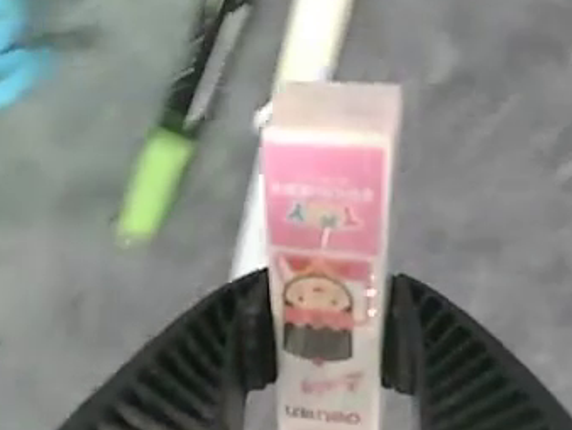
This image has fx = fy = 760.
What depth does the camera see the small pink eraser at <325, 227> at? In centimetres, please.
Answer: about 11.1cm
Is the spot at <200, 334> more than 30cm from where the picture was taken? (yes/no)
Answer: no
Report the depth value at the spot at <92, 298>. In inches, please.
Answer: about 8.3in
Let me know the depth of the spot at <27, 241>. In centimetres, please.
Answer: about 20.8cm
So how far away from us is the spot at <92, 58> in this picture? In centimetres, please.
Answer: about 19.8cm
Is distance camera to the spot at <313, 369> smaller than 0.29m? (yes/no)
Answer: yes
